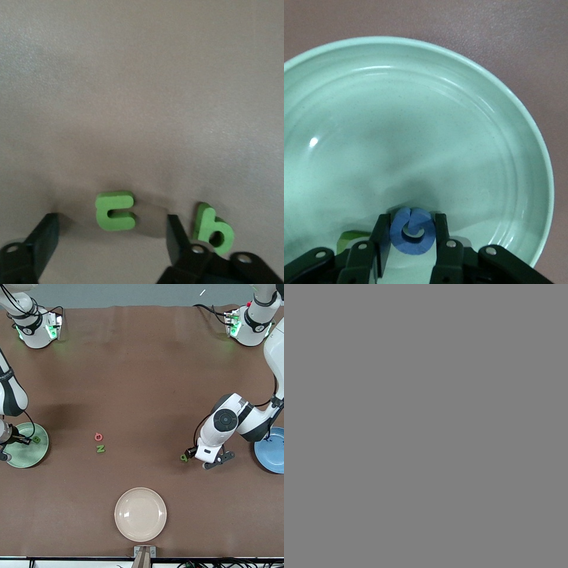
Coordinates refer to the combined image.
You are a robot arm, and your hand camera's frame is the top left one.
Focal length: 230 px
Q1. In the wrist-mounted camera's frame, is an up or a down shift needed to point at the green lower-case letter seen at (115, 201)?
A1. Up

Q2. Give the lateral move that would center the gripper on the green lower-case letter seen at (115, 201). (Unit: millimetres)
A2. 4 mm to the right

